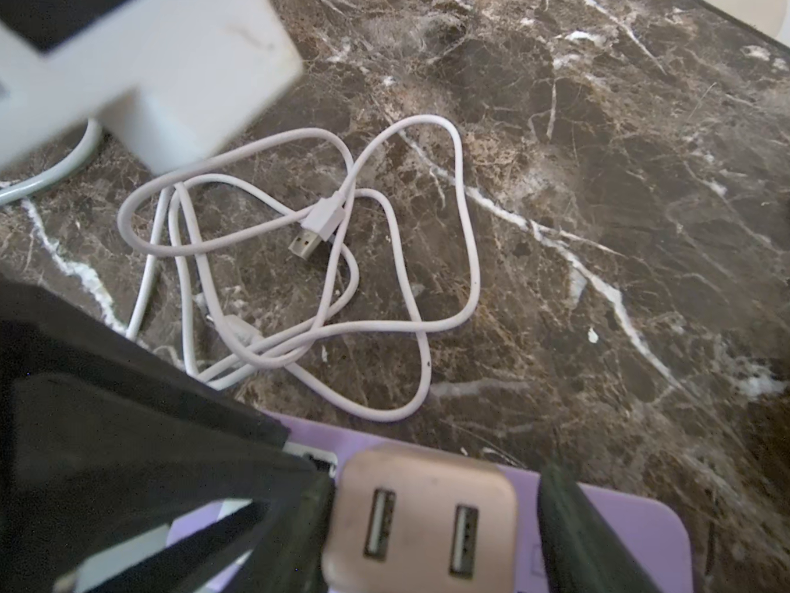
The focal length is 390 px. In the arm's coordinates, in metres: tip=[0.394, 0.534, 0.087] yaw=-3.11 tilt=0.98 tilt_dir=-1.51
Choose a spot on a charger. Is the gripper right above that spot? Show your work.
Charger: pixel (420, 530)
Where the gripper would land: (440, 489)
Offset right in the image: about -0.003 m
Offset up in the image: about -0.008 m
Image right, in the arm's axes = (cos(yaw), sin(yaw)) = (cos(-3.11), sin(-3.11)) = (-1.000, -0.032)
Image up, in the arm's axes = (-sin(yaw), cos(yaw)) = (0.032, -1.000)
Move = offset right * image right + offset up * image up = -0.003 * (-1.000, -0.032) + (-0.008) * (0.032, -1.000) = (0.003, 0.008) m
Goal = tip + move = (0.394, 0.534) + (0.003, 0.008) = (0.397, 0.542) m
Distance to move = sqrt(0.003^2 + 0.008^2) = 0.009 m
Lined up (within 0.02 m)? 0.009 < 0.02, so yes
